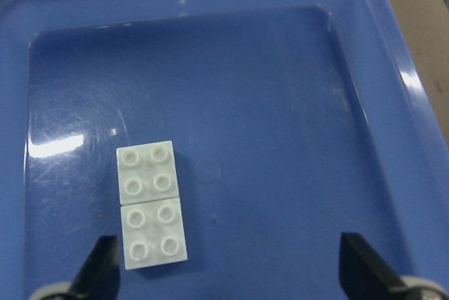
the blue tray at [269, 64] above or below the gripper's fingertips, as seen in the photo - above
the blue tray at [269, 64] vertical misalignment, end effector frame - up by 80 millimeters
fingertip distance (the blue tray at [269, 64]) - 135 millimeters
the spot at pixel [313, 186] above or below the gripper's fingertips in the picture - above
